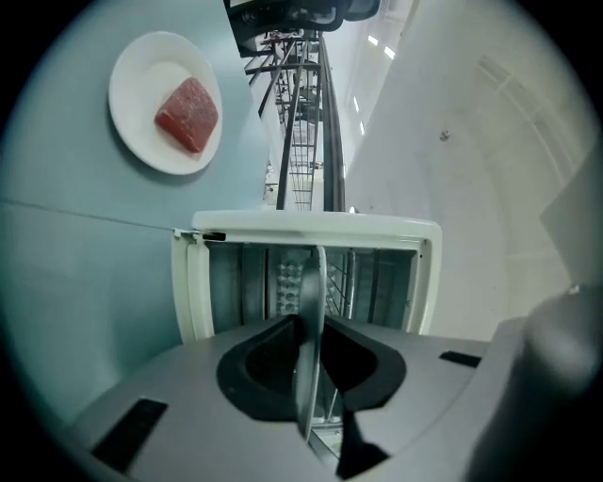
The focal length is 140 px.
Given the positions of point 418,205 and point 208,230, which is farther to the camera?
point 418,205

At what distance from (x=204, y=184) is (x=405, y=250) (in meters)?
0.245

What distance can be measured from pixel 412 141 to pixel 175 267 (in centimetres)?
363.9

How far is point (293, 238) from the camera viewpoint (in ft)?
0.381

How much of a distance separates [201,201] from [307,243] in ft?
0.468

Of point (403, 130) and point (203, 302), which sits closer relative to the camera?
point (203, 302)

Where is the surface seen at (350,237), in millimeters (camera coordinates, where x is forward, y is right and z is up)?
(114, 39, 6)

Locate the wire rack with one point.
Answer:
(344,282)

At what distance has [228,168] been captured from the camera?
7.73 inches

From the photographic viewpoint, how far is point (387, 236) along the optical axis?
0.111 metres

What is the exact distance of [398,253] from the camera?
138mm

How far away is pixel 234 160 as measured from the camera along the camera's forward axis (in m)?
0.209

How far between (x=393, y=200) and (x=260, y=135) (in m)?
3.898

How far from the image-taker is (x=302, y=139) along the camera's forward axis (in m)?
3.138

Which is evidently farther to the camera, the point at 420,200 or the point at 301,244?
the point at 420,200

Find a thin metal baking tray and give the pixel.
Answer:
[309,310]

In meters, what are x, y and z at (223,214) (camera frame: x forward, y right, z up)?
(0.114, -0.071, 0.027)

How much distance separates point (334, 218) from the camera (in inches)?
4.32

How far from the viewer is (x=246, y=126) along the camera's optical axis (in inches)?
8.83
